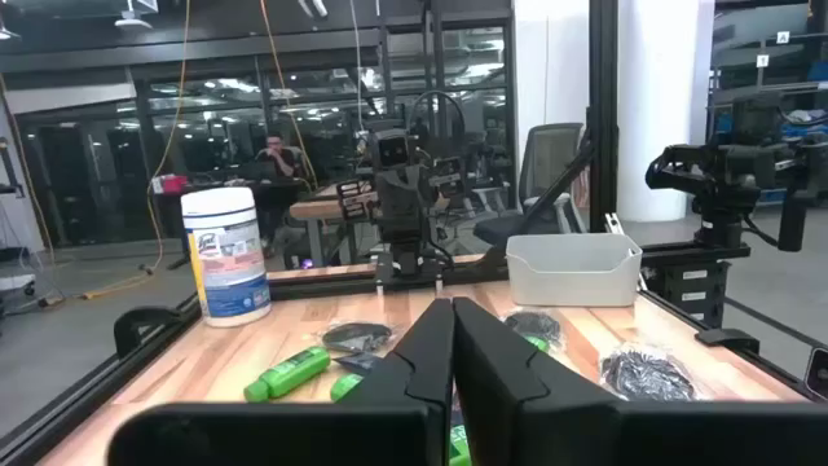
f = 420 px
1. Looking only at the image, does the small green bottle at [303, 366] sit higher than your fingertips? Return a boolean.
false
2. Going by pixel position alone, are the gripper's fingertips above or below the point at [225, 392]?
above
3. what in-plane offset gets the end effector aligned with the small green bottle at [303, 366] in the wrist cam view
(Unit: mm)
142 mm left and 249 mm down
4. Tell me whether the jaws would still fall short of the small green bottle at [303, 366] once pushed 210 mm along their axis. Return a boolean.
true
